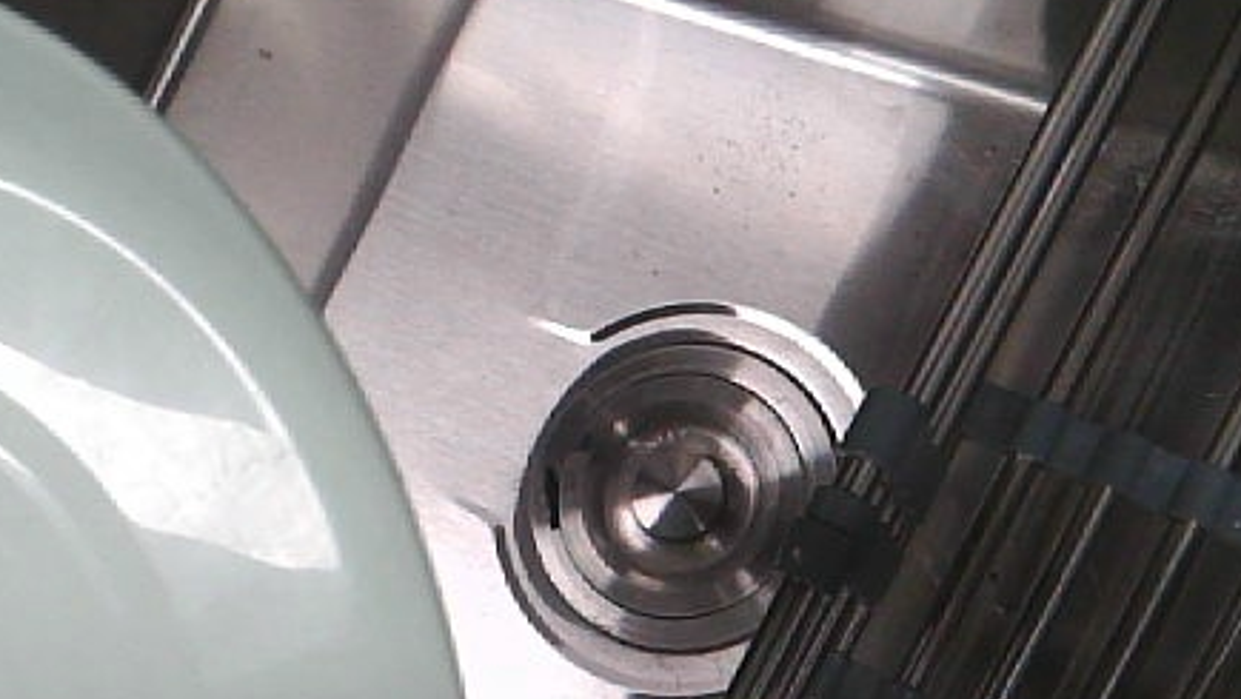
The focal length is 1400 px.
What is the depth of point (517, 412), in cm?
52.6
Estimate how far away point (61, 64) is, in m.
0.129
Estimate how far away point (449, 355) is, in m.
0.541
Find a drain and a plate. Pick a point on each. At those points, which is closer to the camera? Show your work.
Drain: pixel (674, 460), depth ~ 50.0 cm
Plate: pixel (9, 651), depth ~ 16.2 cm
Comparison: 16.2 < 50.0
Closer: plate
